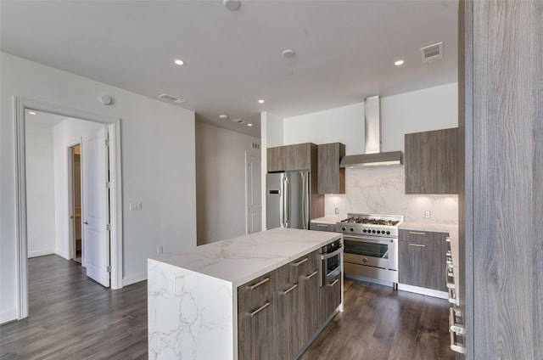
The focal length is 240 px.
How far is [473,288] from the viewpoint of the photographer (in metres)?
0.74

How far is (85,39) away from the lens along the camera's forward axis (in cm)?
249

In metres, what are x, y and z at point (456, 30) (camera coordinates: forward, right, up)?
(2.37, 1.81, 1.46)

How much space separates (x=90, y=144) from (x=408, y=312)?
17.9ft

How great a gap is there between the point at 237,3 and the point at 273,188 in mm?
3332

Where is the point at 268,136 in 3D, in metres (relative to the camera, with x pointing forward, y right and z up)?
(5.04, -0.06, 0.91)

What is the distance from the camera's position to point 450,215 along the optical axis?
367cm

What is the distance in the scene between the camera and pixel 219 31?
2363 millimetres

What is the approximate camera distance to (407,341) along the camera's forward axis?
2377mm

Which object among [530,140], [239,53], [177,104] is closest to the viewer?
[530,140]

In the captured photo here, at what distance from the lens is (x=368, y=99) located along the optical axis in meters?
4.23

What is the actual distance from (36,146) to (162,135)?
3.56 meters

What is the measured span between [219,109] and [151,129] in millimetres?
1290

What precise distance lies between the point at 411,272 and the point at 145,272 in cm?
421

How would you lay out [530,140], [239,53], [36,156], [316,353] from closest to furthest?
[530,140], [316,353], [239,53], [36,156]

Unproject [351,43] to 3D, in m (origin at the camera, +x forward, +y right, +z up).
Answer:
(2.57, 0.85, 1.45)

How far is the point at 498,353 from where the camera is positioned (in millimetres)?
708

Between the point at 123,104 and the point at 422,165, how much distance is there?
4705 mm

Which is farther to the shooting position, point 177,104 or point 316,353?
point 177,104

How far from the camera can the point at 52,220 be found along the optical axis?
5688mm

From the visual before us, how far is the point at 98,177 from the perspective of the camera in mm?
3957

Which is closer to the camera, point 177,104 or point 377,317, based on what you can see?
point 377,317

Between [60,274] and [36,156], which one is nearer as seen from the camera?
[60,274]
